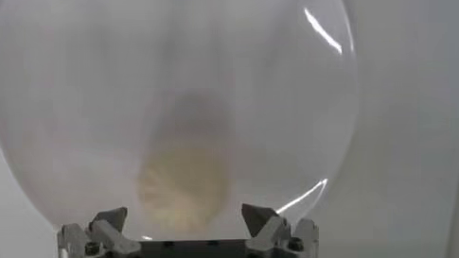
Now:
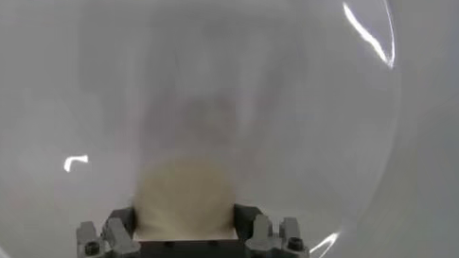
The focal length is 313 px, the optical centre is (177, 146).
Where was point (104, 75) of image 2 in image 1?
[117, 79]
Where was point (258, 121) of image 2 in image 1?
[245, 115]
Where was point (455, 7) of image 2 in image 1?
[403, 18]
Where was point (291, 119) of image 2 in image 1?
[272, 113]
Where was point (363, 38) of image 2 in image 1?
[328, 44]
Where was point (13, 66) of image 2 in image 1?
[44, 73]
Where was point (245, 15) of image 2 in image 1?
[231, 28]
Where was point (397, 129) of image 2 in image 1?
[362, 120]
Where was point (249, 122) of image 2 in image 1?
[237, 116]
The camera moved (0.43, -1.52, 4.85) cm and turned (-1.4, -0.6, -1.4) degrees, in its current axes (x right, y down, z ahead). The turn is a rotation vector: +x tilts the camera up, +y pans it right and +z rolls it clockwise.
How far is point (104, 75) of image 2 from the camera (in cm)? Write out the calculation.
Match in image 1: (117, 79)
Lens distortion: small
Corrected for the turn = (117, 79) rotated by (1.4, 0.6, 1.4) degrees = (122, 70)
Disparity in x = 122 - 104 = 18 px
Pixels from centre = 122 - 177 = -55 px
Depth = (focal length * move right - pixels from centre * move ahead) / disparity = (313 * 0.43 - (-55) * 4.85) / 18 = (134.59 - (-266.75)) / 18 = 401.34 / 18 = 22.3 cm
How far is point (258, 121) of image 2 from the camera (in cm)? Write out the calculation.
Match in image 1: (245, 115)
Lens distortion: small
Corrected for the turn = (245, 115) rotated by (1.4, 0.6, 1.4) degrees = (249, 109)
Disparity in y = 109 - 121 = -12 px
Pixels from centre = 109 - 146 = -37 px
Depth = (focal length * move down - pixels from centre * move ahead) / disparity = (313 * (-1.52) - (-37) * 4.85) / (-12) = (-475.76 - (-179.45)) / (-12) = -296.31 / (-12) = 24.7 cm
